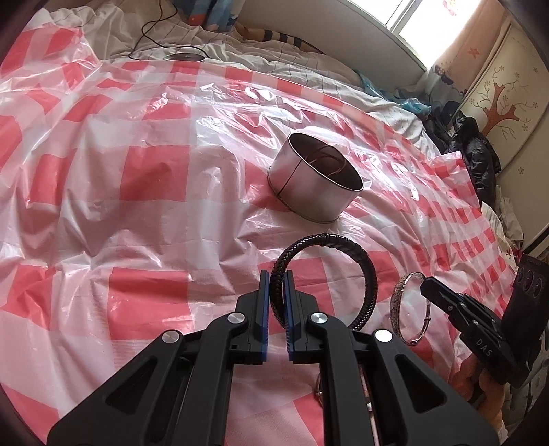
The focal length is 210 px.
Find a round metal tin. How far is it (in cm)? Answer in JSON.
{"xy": [316, 182], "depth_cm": 18.6}
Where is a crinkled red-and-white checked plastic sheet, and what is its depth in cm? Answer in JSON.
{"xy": [154, 172], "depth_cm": 14.7}
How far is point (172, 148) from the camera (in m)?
0.16
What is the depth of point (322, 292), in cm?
16.0
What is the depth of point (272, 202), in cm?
20.0
